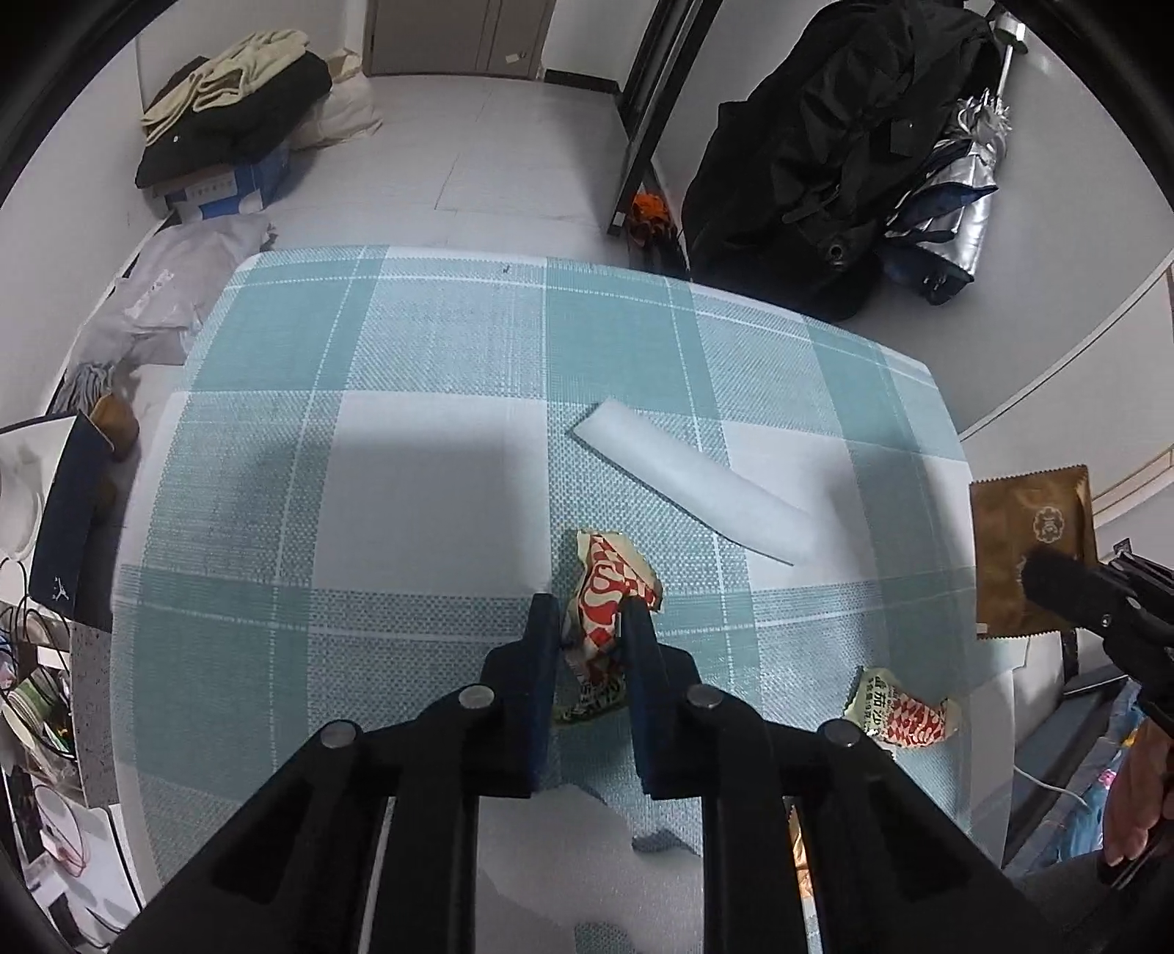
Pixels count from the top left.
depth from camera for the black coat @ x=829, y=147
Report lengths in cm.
I'd estimate 23.2 centimetres.
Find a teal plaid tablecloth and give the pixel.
x=366, y=382
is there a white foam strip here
yes
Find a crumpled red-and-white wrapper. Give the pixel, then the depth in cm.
x=608, y=579, 11.6 centimetres
